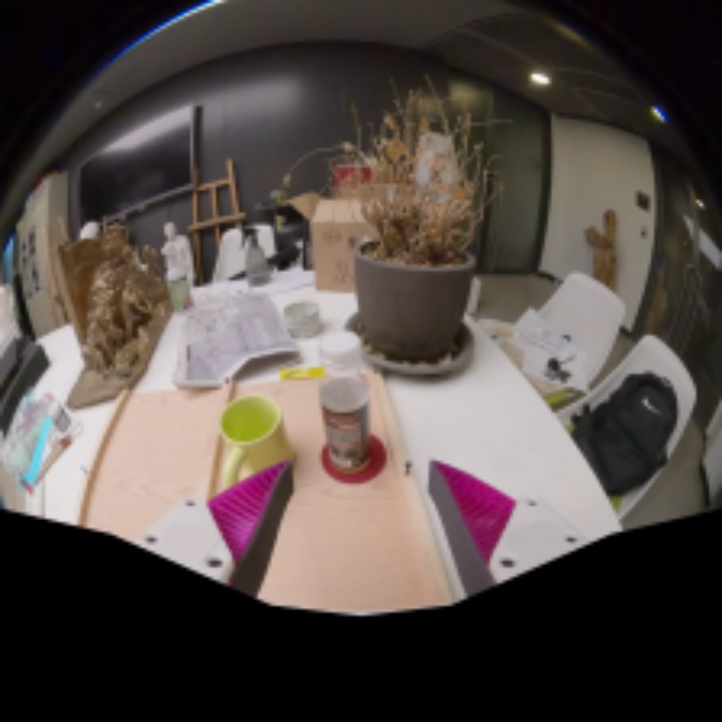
> Determine the additional camera distance of the spot at pixel (243, 298) over the small white cup at (304, 317). Answer in a sentence.
The spot at pixel (243, 298) is farther by 181 millimeters.
> Is it more than 200 millimeters from the camera to the white table at (485, 414)?
yep
> Please tell me the depth of the dried bouquet at (420, 214) as seen from the camera. Tell me briefly.
451 millimeters, roughly.
> Say the depth of the red round coaster at (352, 475). Tell me briefly.
Estimated at 349 millimeters.
> Depth to the light wooden board at (162, 456), please. Answer in a sentence.
The camera is 347 millimeters from the light wooden board at (162, 456).
